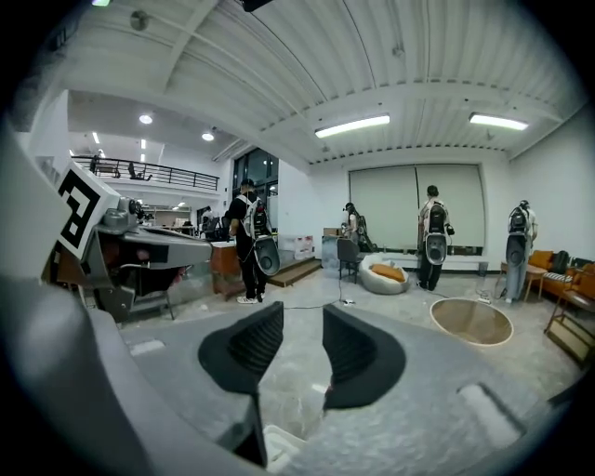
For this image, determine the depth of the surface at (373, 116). 59.7 inches.
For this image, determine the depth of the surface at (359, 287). 85.9 inches.
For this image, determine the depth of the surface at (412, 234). 112.6 inches.
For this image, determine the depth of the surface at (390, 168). 119.6 inches.
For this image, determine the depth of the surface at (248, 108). 66.7 inches.
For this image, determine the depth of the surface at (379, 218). 129.3 inches.
